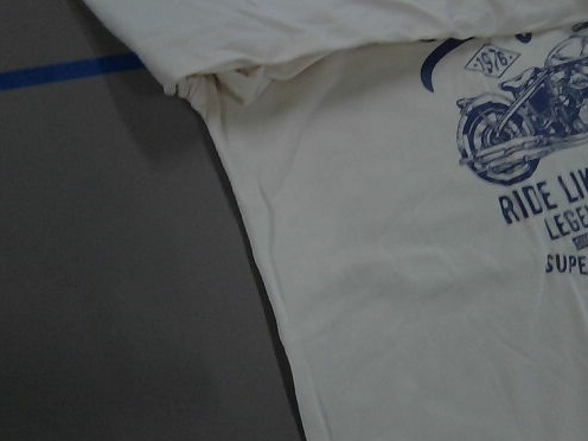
By my estimate, the surface at 221,170 is 23 cm from the camera.
By my estimate, the surface at 319,23 is 24 cm from the camera.
A straight line from the surface at 319,23 to the surface at 223,183 would be 8 cm long.
